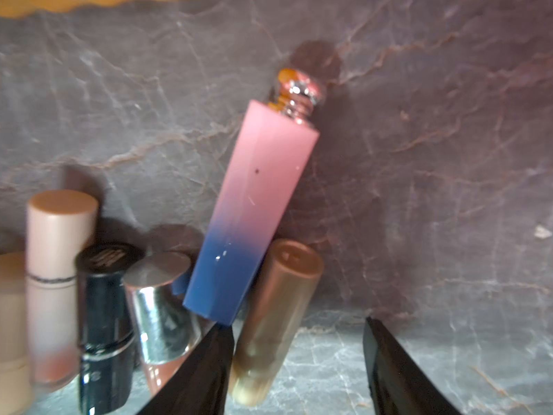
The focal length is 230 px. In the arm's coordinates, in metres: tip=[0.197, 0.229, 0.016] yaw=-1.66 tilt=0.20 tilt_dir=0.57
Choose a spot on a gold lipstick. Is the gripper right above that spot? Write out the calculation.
Gold lipstick: at (283, 287)
Going straight down, the gripper lands at: (297, 335)
Gap right in the image ≈ -0.003 m
Gap up in the image ≈ 0.028 m
Image right, in the arm's axes = (cos(yaw), sin(yaw)) = (cos(-1.66), sin(-1.66)) = (-0.089, -0.996)
Image up, in the arm's axes = (-sin(yaw), cos(yaw)) = (0.996, -0.089)
Move = gap right × image right + gap up × image up = -0.003 × (-0.089, -0.996) + 0.028 × (0.996, -0.089) = (0.028, 0.000) m
Target = tip + move = (0.197, 0.229) + (0.028, 0.000) = (0.225, 0.229) m
Length of the move = √(0.028² + 0.000²) = 0.028 m
Lined up (within 0.02 m)? 0.028 ≥ 0.02, so no
